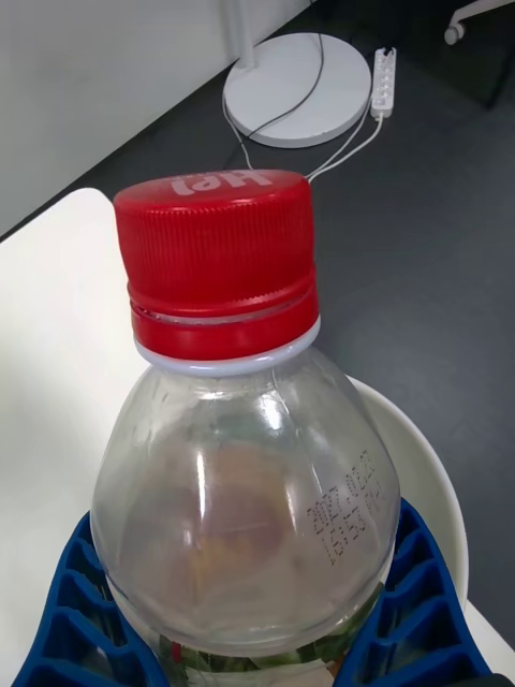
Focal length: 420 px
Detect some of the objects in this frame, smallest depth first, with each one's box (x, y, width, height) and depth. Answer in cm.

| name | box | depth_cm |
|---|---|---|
| white bowl | [351, 379, 118, 230] | 26.1 |
| white power strip | [370, 48, 27, 71] | 163.1 |
| white round lamp base | [224, 33, 147, 115] | 171.9 |

